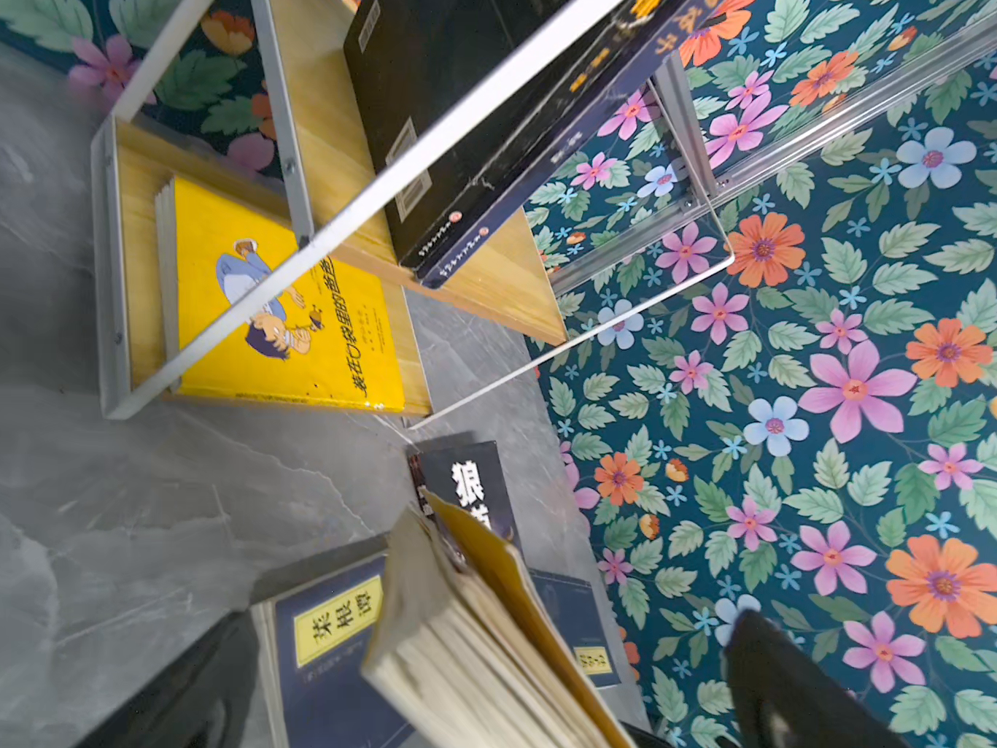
[request] Which way to the yellow title label at pixel (346, 614) from the tool tip, left or right? Answer in JSON.
[reply] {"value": "left"}
[request] Estimate depth: the yellow book at pixel (313, 349). Use m. Answer in JSON.
[reply] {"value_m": 0.401}
[request] Along the tool's pointing axis, how far past the tip is the yellow title label at pixel (346, 614)? Use m. Answer in JSON.
[reply] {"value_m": 0.191}
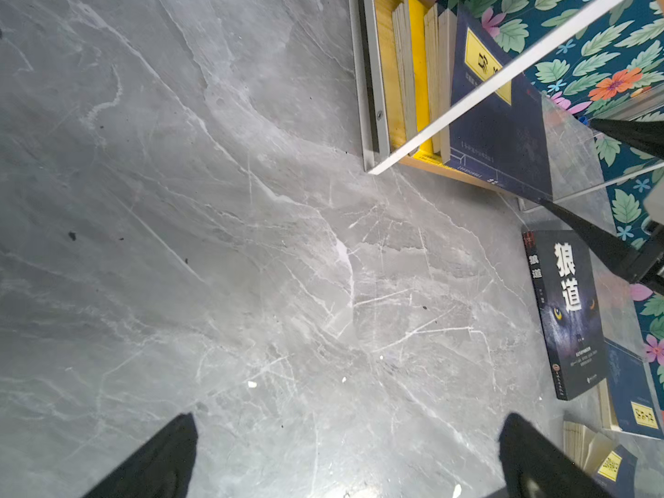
[request] Which way to the yellow label at pixel (480, 59) from the tool tip, left or right? Answer in JSON.
[reply] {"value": "right"}
[request] Estimate depth: the yellow label at pixel (480, 59). Use m. Answer in JSON.
[reply] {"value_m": 0.293}
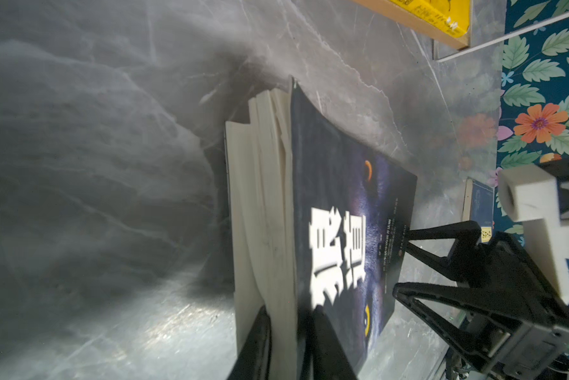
[request] Which way to the yellow book from the tool tip, left or right? Answer in JSON.
[reply] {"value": "right"}
[request] Estimate depth: the cover at pixel (353, 191). Use m. Answer in JSON.
[reply] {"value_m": 0.148}
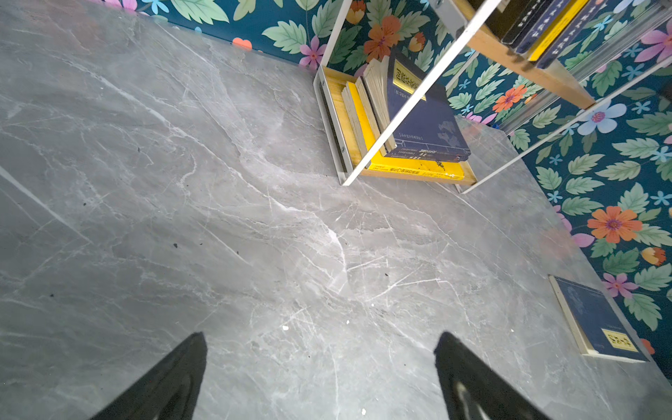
[request] Which way to the yellow book at pixel (561, 23) from the tool tip, left or right? Answer in JSON.
[reply] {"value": "right"}
[request] Estimate depth: the yellow book at pixel (561, 23). Use m. Answer in JSON.
[reply] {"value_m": 0.186}
